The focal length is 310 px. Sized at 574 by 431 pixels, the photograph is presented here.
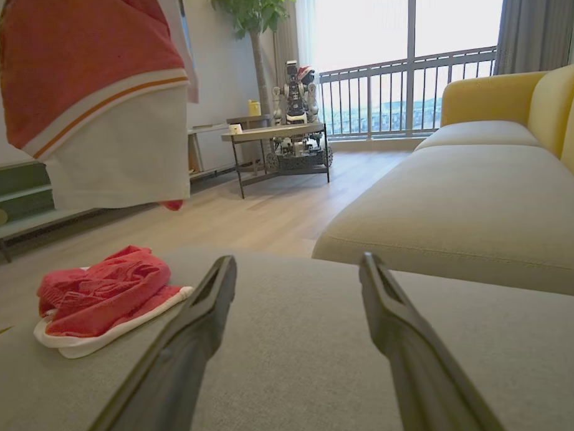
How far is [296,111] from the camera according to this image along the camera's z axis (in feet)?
9.826

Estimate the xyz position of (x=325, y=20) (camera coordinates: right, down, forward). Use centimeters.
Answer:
(46.7, -233.6, 383.4)

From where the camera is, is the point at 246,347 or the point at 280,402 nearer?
the point at 280,402

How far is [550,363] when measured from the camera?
22.1cm

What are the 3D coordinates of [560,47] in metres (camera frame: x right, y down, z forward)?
(2.328, -1.438, 2.572)

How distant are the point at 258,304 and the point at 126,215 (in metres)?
2.271

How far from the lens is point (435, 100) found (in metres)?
3.458

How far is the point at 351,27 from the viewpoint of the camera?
3.714 metres

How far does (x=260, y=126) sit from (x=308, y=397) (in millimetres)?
3183

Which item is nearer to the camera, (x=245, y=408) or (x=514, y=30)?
(x=245, y=408)

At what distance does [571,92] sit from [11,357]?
1.826m

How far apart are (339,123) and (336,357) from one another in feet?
13.596

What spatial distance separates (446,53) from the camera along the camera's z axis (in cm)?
327.9

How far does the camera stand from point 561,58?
2.586 meters

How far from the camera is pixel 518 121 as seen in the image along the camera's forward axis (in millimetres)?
2185

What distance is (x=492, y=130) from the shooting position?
5.636 ft

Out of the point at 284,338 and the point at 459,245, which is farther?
the point at 459,245

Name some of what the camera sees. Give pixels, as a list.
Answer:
- red-and-white garment (93, 68)
